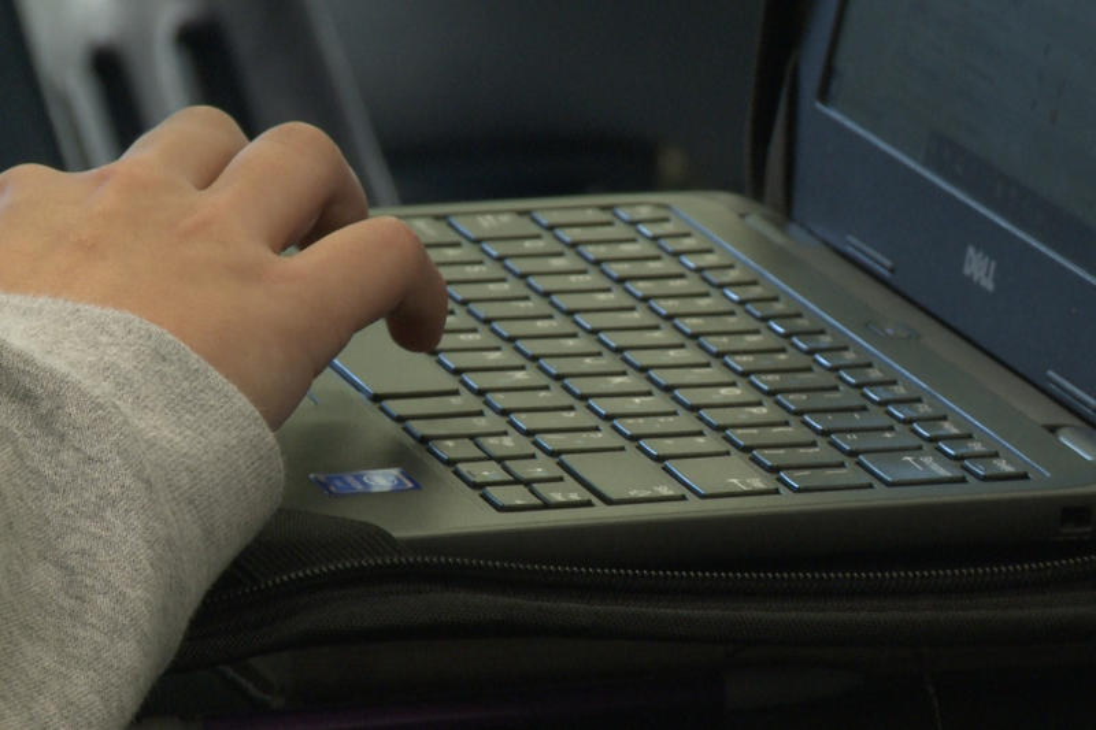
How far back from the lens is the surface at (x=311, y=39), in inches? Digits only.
26.4
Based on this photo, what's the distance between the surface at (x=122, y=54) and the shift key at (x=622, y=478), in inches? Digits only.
9.0
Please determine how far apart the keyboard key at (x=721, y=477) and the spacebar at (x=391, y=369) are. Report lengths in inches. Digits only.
3.1
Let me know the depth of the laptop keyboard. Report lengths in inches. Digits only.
20.7
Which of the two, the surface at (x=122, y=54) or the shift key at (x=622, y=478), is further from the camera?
surface at (x=122, y=54)
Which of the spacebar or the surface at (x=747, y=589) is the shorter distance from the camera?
surface at (x=747, y=589)
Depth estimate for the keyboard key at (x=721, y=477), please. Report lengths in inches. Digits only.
18.8
